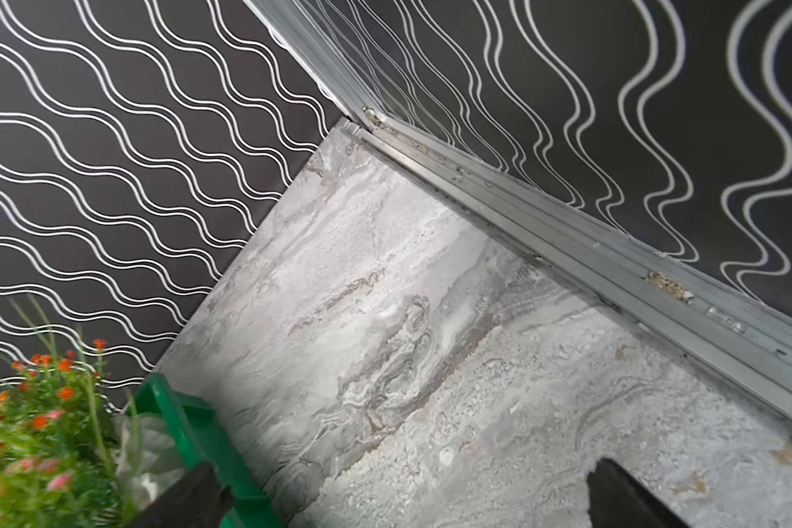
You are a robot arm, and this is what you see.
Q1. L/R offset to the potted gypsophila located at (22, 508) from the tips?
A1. About 240 millimeters to the left.

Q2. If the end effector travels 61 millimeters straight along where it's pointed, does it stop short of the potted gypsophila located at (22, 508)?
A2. yes

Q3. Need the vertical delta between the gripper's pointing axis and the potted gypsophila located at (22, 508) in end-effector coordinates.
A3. You need 135 millimeters down.

